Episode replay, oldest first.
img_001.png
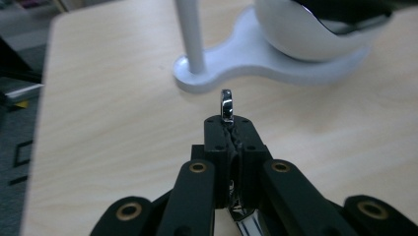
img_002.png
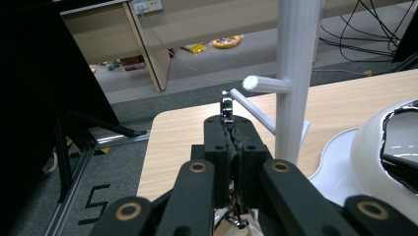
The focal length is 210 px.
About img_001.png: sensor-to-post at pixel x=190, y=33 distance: 21.6 centimetres.
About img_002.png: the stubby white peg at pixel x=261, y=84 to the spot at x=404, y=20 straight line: 264.3 centimetres.
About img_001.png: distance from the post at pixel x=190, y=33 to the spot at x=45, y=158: 20.1 centimetres.
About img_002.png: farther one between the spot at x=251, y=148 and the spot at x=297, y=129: The spot at x=297, y=129.
